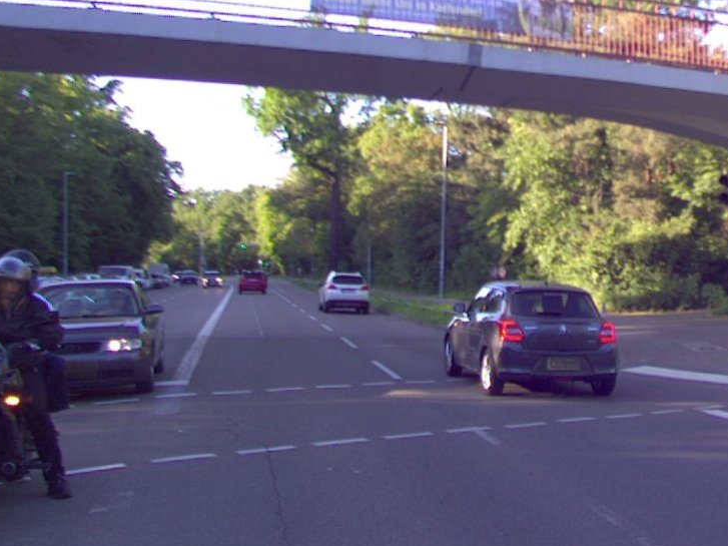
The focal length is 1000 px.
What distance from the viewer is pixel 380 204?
63.1m

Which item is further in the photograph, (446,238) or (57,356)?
(446,238)

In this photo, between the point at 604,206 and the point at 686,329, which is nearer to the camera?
the point at 686,329

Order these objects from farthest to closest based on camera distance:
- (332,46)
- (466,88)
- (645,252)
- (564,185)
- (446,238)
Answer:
(446,238)
(564,185)
(645,252)
(466,88)
(332,46)

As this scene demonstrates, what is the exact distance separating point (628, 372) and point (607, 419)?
1.22 meters

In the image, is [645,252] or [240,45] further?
[645,252]

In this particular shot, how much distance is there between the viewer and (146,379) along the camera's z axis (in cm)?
1288

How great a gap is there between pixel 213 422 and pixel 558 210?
26.3 meters

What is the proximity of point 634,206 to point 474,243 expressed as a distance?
16016mm

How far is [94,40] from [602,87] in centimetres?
944

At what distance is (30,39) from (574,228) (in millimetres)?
19818

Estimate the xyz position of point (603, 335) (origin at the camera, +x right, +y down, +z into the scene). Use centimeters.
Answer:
(273, 70, 1112)

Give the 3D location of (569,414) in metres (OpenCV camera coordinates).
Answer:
(2.19, 1.48, 10.53)

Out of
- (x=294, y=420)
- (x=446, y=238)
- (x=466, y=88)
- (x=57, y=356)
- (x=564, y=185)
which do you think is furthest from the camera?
(x=446, y=238)

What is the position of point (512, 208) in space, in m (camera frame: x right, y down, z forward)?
(5.85, -2.46, 38.96)

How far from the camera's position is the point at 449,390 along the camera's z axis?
12.8 metres

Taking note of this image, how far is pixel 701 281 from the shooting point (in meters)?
31.6

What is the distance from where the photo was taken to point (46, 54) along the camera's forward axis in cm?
1897

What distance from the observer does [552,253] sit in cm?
3579

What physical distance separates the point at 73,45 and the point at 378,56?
5.24m

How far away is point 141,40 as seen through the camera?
18332 mm

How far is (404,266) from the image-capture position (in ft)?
188

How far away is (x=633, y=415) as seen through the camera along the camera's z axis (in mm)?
10317
